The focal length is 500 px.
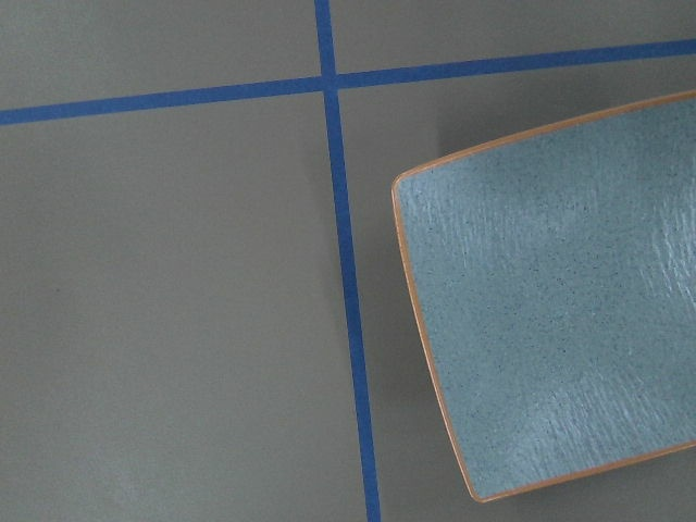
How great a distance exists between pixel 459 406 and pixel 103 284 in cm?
26.0

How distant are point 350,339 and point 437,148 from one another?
0.150 meters

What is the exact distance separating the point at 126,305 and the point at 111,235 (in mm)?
51

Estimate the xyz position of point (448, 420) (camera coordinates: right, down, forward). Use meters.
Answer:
(0.062, 0.097, 0.313)

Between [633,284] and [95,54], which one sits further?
[95,54]

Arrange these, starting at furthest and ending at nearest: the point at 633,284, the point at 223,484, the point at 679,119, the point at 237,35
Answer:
the point at 223,484
the point at 237,35
the point at 633,284
the point at 679,119

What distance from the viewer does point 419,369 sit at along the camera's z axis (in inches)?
14.46

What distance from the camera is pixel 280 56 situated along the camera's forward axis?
350mm

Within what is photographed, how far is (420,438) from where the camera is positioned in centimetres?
37.2

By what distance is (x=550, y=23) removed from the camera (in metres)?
0.348

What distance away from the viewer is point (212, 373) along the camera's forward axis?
1.207 ft

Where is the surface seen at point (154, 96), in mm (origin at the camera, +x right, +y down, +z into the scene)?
(-134, -116, 351)

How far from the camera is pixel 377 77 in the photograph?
35.1 centimetres

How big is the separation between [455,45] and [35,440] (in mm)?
417

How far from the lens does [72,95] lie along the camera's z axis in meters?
0.352

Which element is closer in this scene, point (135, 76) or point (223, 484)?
point (135, 76)

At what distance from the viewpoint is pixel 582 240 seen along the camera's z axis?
0.318 m

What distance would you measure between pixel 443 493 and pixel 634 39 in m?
0.352

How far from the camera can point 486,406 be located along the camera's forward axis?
0.319 metres

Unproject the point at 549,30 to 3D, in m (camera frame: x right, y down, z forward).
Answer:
(0.139, -0.161, 0.348)

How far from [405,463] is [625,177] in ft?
0.810

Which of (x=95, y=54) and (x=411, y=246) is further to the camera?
(x=95, y=54)

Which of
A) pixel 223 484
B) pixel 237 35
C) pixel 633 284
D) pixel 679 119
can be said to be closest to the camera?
pixel 679 119
